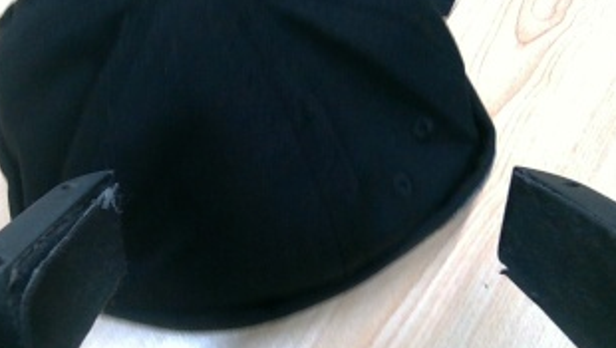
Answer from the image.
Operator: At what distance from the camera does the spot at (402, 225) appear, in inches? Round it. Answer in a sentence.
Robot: The spot at (402, 225) appears at a camera distance of 7 inches.
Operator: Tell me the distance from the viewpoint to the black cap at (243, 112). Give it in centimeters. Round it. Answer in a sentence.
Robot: From the viewpoint of this photo, the black cap at (243, 112) is 15 centimeters away.
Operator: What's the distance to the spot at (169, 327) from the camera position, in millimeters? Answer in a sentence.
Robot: Relative to the camera, the spot at (169, 327) sits at a depth of 165 millimeters.
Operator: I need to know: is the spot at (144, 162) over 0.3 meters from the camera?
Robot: no
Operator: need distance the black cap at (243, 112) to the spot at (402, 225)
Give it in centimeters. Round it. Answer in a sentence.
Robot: The direct distance between the black cap at (243, 112) and the spot at (402, 225) works out to 8 centimeters.
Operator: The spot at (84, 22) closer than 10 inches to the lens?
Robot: yes
